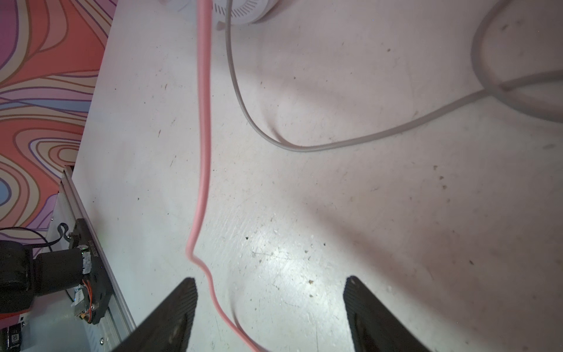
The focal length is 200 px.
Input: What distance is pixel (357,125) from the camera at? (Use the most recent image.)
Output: It's 14 centimeters away.
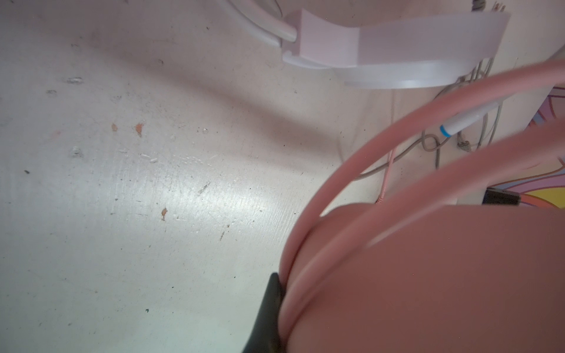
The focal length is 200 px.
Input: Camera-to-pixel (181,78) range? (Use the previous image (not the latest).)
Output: 27 centimeters, roughly.
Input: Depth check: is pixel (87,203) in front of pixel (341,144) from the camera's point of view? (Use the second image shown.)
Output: yes
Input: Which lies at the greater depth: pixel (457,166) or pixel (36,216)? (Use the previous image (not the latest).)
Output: Pixel (36,216) lies farther out.
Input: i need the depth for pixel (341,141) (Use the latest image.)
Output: Maybe 22 centimeters.
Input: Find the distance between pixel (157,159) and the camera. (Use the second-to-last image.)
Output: Approximately 28 centimeters.
